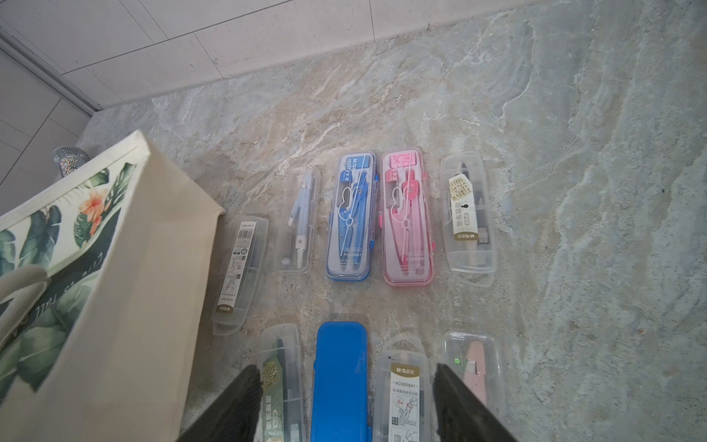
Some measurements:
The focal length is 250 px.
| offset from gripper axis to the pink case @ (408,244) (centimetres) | right: 7, down: 4 |
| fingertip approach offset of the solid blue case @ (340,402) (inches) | 3 |
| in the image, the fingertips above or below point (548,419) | above |
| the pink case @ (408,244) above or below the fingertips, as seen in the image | above |
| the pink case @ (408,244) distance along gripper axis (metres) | 0.17 |
